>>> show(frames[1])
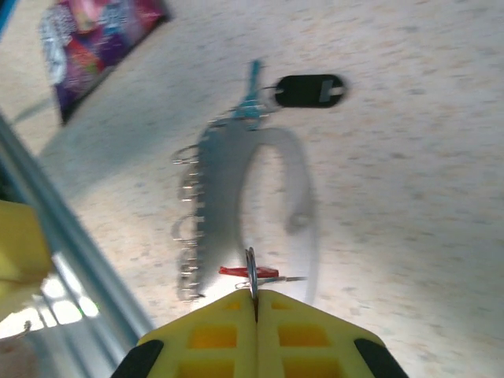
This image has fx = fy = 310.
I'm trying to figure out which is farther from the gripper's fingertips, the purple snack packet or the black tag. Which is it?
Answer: The purple snack packet.
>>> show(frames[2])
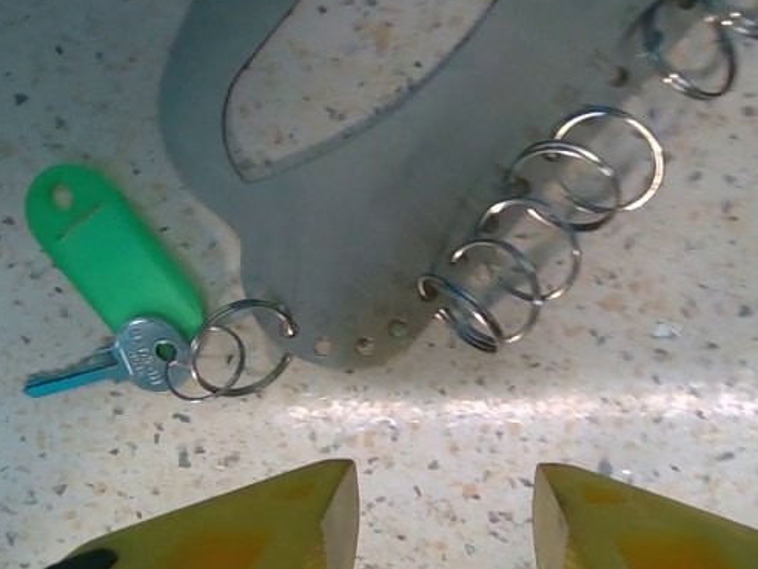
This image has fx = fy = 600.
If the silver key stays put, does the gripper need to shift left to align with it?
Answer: Yes.
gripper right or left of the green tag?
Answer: Right.
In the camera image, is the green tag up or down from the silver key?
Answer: Up.
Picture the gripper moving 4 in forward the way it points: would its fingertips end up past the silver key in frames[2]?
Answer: Yes.
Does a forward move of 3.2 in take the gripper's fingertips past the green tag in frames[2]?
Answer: Yes.
